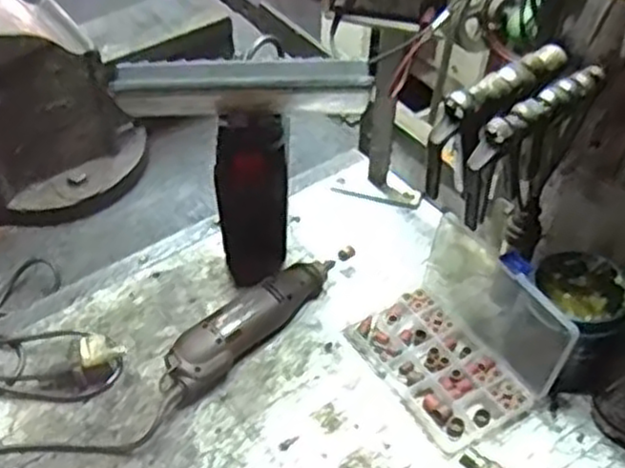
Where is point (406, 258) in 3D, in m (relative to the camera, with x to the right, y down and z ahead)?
(0.105, 0.029, 0.865)

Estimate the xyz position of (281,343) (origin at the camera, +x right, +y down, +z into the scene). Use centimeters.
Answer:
(-3.3, 11.4, 76.5)

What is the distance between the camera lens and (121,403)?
0.710 m

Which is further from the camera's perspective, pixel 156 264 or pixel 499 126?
pixel 156 264

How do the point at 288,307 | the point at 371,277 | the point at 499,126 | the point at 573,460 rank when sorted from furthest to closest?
the point at 371,277
the point at 288,307
the point at 573,460
the point at 499,126

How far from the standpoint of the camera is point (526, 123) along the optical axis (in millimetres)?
601

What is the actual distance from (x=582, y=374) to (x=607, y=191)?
6.51 inches

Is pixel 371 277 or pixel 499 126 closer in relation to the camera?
pixel 499 126

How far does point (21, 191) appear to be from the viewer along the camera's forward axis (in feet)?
3.002

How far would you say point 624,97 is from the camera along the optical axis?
625 millimetres

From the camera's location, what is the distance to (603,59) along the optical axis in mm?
621

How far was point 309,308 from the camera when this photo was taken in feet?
2.629

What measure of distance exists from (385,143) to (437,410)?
0.336m

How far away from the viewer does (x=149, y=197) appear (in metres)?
0.970

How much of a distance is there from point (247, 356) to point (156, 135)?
1.401 ft

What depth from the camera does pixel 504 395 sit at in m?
0.710

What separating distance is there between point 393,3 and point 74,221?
0.465 m

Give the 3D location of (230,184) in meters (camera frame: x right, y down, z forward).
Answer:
(-0.086, -0.051, 0.773)

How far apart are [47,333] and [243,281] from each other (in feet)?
0.721

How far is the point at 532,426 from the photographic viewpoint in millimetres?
698

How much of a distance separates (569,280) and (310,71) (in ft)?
1.078

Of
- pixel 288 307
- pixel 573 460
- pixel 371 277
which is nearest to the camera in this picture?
pixel 573 460
